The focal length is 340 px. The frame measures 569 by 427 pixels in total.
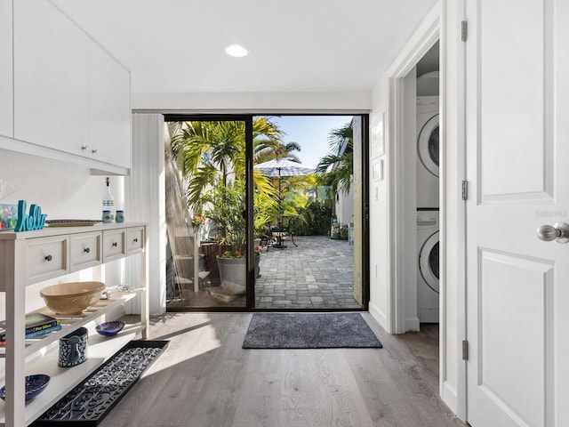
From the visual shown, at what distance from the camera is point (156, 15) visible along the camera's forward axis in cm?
209

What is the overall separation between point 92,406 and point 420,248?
270 cm

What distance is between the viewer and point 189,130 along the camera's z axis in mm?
3562

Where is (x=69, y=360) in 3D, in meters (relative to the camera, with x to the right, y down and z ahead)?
(-1.29, 0.89, 2.04)

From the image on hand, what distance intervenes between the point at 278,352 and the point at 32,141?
2024 millimetres

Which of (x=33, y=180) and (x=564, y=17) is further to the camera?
(x=33, y=180)

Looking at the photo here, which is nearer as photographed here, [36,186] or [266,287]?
[36,186]

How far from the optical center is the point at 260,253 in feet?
12.1

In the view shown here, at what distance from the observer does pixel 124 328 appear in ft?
8.71

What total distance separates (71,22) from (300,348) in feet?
8.69

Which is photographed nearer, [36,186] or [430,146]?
[36,186]

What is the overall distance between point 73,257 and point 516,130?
7.10 ft

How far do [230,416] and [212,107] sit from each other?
2.72 metres

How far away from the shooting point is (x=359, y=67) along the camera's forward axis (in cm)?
286

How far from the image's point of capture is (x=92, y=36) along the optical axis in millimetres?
2316

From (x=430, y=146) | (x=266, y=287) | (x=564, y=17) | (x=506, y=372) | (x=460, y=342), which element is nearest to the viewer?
(x=564, y=17)

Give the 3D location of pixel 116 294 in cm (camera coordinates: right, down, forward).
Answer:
(-129, 63, 260)

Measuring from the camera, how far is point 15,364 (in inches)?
55.1

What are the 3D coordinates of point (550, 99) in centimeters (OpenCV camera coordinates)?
(89, -38, 113)

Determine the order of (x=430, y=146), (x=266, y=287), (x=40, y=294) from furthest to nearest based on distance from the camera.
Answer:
(x=266, y=287) → (x=430, y=146) → (x=40, y=294)

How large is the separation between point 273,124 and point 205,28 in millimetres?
1450

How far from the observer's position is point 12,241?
4.60ft

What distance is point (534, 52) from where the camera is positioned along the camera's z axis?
119cm
